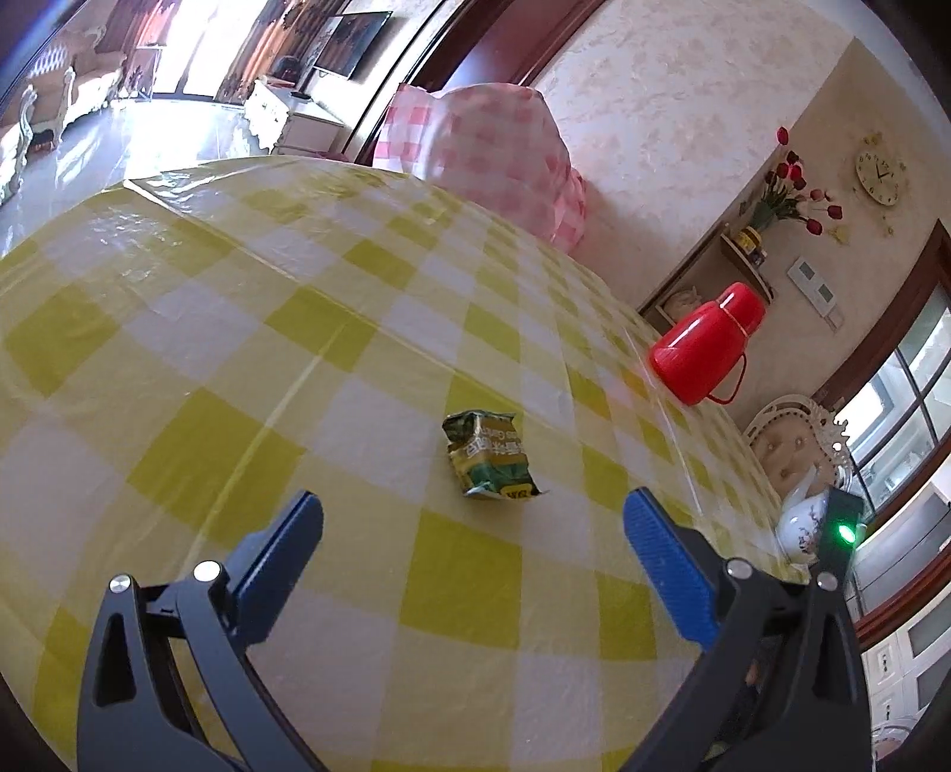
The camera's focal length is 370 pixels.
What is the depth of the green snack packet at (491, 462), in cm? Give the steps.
Actual size ≈ 4.8 cm
Edge pixels: (472, 410), (504, 498)
Size in pixels = √((504 - 472)² + (498 - 410)²) = 94 px
Depth = focal length × actual size / size in pixels = 370 × 4.8 / 94 = 18.9 cm
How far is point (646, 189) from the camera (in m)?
1.03
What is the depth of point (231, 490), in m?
0.11
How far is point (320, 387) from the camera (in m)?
0.17
